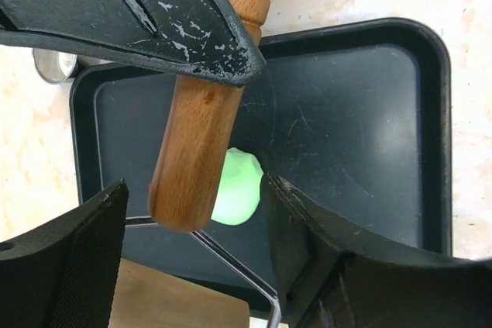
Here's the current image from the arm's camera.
If a depth map placed the lime-green dough at the distance where the rolling pin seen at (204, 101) really is, would the mapped distance for the lime-green dough be too low or too high? Too low
If a lamp at the camera lit two equally pale objects, which would get more light, the rolling pin or the lime-green dough? The rolling pin
If x were measured leftward from the right edge, which of the black tray seen at (341, 126) and the image centre would have the higher x, the object or the centre? The centre
